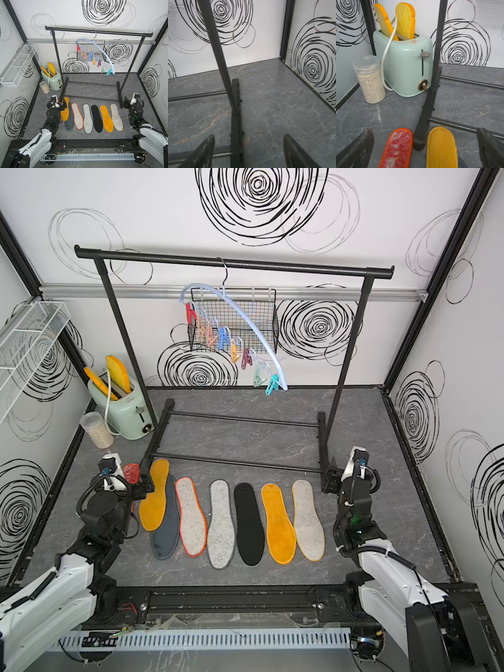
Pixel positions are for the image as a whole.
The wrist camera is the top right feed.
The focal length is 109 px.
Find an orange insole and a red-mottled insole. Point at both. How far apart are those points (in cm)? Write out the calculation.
Orange insole: at (441, 148), depth: about 23.2 cm
Red-mottled insole: at (398, 148), depth: about 23.2 cm
Gap in the image plane: about 9.2 cm
Depth gap = 23.2 - 23.2 = 0.0 cm
Total distance = sqrt(gap in the image plane^2 + depth gap^2) = sqrt(9.2^2 + 0.0^2) = 9.2 cm
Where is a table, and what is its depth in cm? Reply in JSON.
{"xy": [350, 118], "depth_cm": 29.2}
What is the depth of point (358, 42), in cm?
47.1
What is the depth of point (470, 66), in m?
0.524
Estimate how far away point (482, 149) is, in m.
0.086
